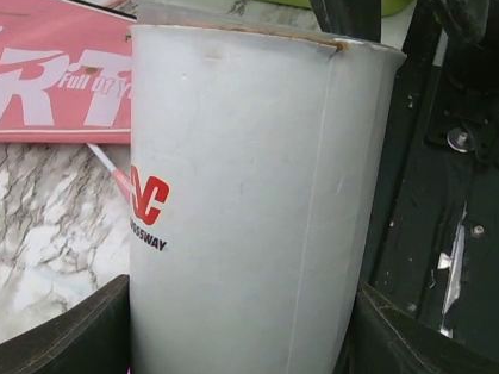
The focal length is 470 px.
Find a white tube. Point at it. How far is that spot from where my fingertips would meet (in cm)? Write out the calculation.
Where the fingertips would meet: at (242, 288), depth ≈ 14.9 cm
White tube: at (257, 128), depth ≈ 9.0 cm
Forward = object depth - fingertip depth = 9.0 - 14.9 = -5.9 cm
Right of the fingertips ≈ 0.5 cm
Down from the fingertips ≈ -3.8 cm
Straight-line distance = √(forward² + right² + down²) = √((-5.9)² + 0.5² + (-3.8)²) = 7.0 cm
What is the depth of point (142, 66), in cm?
10.1
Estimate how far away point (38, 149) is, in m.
0.475
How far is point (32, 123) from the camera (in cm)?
44.2
